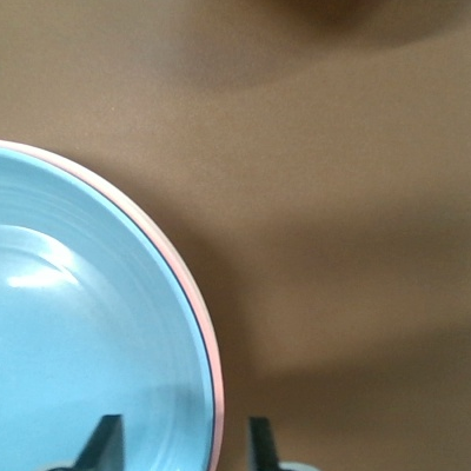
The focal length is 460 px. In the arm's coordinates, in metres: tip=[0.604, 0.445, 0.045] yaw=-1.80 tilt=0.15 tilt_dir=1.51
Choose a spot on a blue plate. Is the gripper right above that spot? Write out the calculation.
Blue plate: at (11, 311)
Where the gripper would land: (196, 422)
Error right in the picture ≈ -0.088 m
Error up in the picture ≈ 0.039 m
Picture right, in the arm's axes = (cos(yaw), sin(yaw)) = (cos(-1.80), sin(-1.80)) = (-0.227, -0.974)
Picture up, in the arm's axes = (-sin(yaw), cos(yaw)) = (0.974, -0.227)
Move = error right × picture right + error up × picture up = -0.088 × (-0.227, -0.974) + 0.039 × (0.974, -0.227) = (0.058, 0.077) m
Goal = tip + move = (0.604, 0.445) + (0.058, 0.077) = (0.662, 0.522) m
Length of the move = √(0.058² + 0.077²) = 0.096 m
Lined up (within 0.02 m)? 0.096 ≥ 0.02, so no
